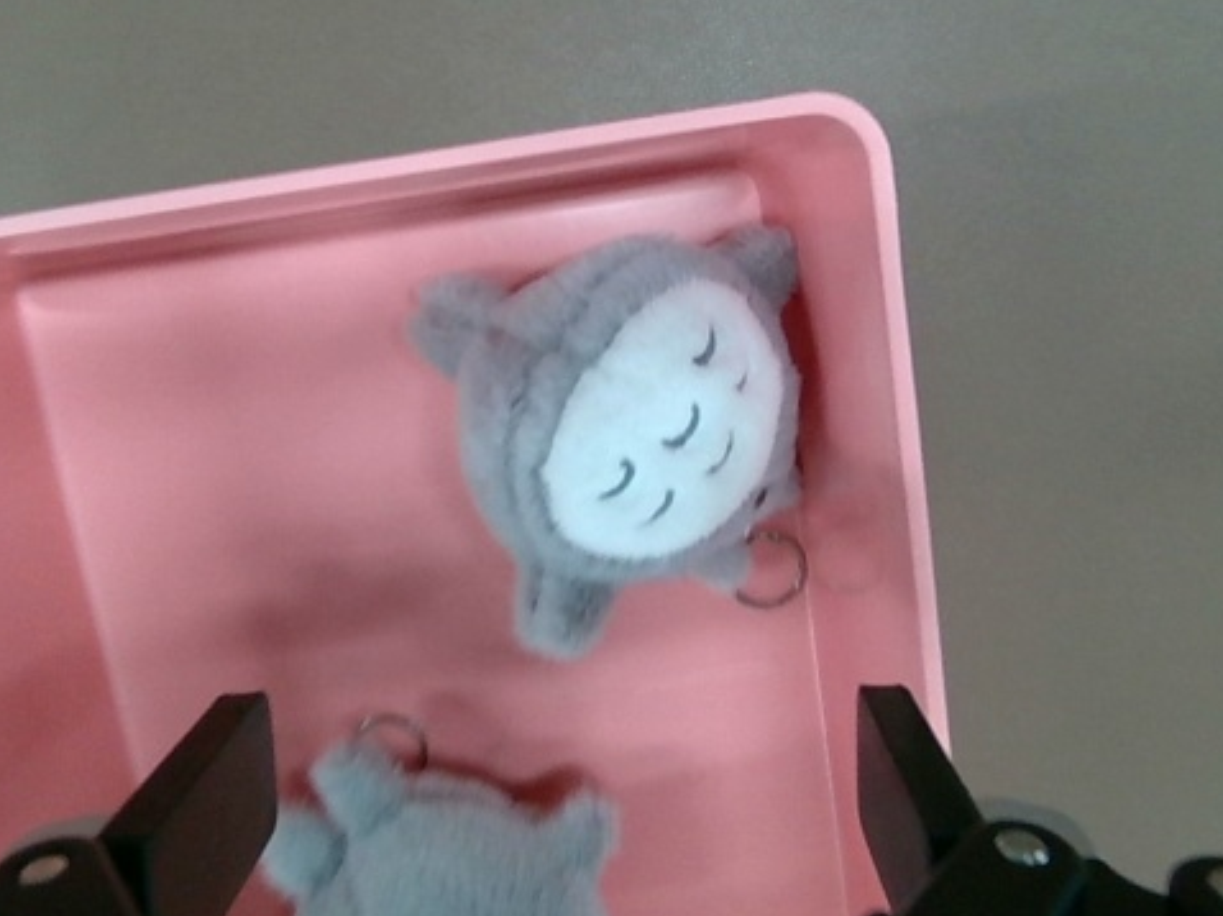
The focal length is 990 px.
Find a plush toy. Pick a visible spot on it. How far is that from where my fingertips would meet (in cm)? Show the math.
Where the fingertips would meet: at (565, 707), depth ~ 16.4 cm
Plush toy: at (628, 382), depth ~ 22.7 cm
Ahead = object depth - fingertip depth = 22.7 - 16.4 = 6.3 cm
Right of the fingertips ~ 1.0 cm
Down from the fingertips ~ -5.2 cm
Total distance = sqrt(ahead**2 + right**2 + down**2) = sqrt(6.3**2 + 1.0**2 + (-5.2)**2) = 8.2 cm
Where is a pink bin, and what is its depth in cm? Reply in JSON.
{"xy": [131, 469], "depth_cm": 29.5}
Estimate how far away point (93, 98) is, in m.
0.278
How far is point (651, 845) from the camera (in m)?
0.319
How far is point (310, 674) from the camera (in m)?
0.307
